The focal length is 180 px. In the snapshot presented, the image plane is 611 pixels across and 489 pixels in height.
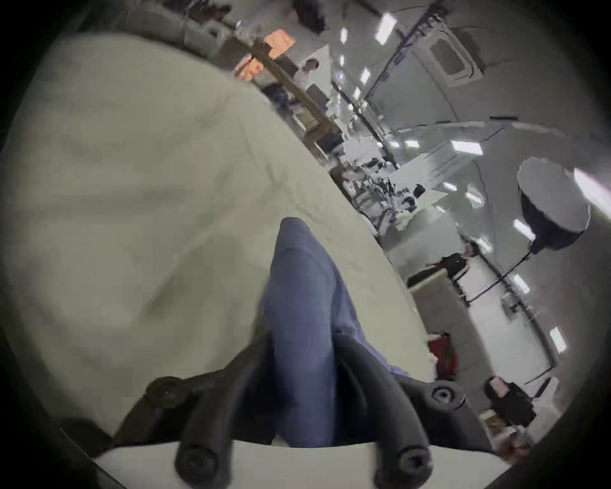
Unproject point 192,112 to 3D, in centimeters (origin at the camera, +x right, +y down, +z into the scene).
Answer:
(-17.2, -20.0, 19.0)

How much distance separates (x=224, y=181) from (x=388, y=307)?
499 millimetres

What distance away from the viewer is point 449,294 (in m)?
1.066

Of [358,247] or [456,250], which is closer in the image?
[358,247]

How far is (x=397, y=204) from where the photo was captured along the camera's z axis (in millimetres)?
2787

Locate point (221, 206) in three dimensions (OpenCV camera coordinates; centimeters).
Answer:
(-8.2, -3.7, 16.1)

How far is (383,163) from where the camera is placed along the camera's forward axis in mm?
3324

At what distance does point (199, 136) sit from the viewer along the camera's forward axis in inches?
7.15

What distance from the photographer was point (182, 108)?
0.175 meters

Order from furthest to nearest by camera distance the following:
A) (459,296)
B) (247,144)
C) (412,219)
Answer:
(412,219)
(459,296)
(247,144)

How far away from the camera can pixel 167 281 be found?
0.091 m

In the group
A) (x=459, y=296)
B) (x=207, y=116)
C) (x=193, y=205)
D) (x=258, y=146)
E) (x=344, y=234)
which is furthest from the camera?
(x=459, y=296)

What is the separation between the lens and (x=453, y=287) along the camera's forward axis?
107.5 cm

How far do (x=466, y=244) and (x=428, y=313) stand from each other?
27.616 ft

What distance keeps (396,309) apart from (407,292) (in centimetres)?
73.8

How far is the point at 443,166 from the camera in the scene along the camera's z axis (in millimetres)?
4568

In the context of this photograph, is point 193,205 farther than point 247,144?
No

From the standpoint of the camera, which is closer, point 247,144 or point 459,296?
point 247,144

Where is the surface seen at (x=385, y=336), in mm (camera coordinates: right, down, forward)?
(166, 191, 326)

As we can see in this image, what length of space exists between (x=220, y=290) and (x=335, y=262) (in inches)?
9.03

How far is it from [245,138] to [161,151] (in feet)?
0.695

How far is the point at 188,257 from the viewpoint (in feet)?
0.363

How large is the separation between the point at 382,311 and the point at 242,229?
37.6 centimetres
